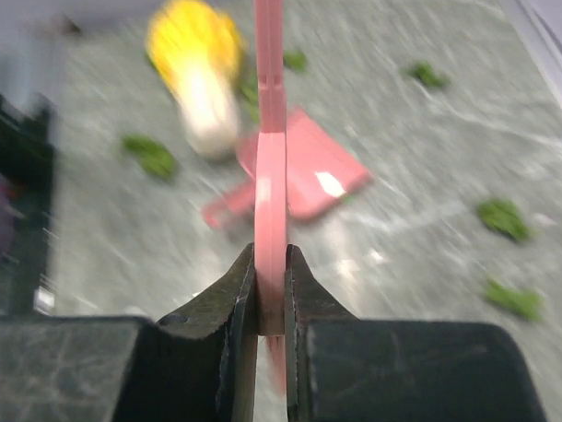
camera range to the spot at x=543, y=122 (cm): 46
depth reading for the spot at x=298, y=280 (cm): 10
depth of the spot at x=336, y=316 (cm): 8
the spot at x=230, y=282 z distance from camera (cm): 10
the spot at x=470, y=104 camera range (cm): 48
